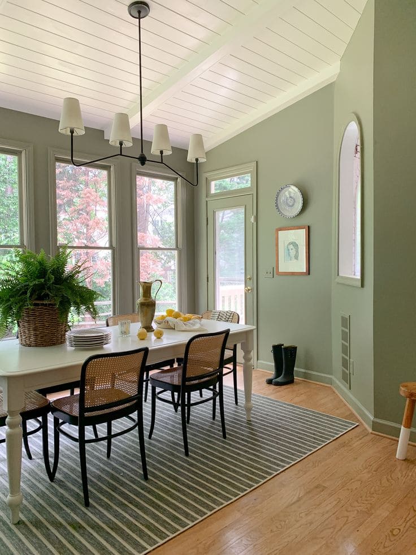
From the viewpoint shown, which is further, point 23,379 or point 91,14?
point 91,14

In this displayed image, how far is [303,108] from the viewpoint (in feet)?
14.7

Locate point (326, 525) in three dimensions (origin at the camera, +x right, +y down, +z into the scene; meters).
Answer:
(0.58, 1.21, 2.06)

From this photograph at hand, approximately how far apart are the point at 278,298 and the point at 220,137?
6.98 ft

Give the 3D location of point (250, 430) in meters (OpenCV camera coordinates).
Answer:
(0.33, 1.18, 3.25)

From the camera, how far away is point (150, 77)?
12.7ft

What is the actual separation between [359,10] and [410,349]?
2.62 m

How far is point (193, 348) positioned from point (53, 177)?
2508 millimetres

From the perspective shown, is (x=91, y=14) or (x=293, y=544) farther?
(x=91, y=14)

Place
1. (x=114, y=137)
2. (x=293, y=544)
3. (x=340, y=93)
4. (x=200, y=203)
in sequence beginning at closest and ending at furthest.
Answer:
(x=293, y=544)
(x=114, y=137)
(x=340, y=93)
(x=200, y=203)

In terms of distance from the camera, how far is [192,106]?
4.53 meters

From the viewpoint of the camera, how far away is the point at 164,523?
2098mm

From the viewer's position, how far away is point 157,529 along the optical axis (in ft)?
6.70

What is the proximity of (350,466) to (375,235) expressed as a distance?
1.59 meters

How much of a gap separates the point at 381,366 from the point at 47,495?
7.73 ft

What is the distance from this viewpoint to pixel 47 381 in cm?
219

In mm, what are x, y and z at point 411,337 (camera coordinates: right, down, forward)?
(1424, 420, 2951)

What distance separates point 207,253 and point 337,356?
7.09ft

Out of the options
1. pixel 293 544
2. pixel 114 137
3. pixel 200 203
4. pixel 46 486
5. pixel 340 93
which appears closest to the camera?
pixel 293 544

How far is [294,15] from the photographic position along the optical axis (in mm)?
3291

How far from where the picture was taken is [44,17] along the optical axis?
9.52 ft

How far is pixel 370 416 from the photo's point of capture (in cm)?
320

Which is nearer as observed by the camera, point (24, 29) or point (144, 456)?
point (144, 456)
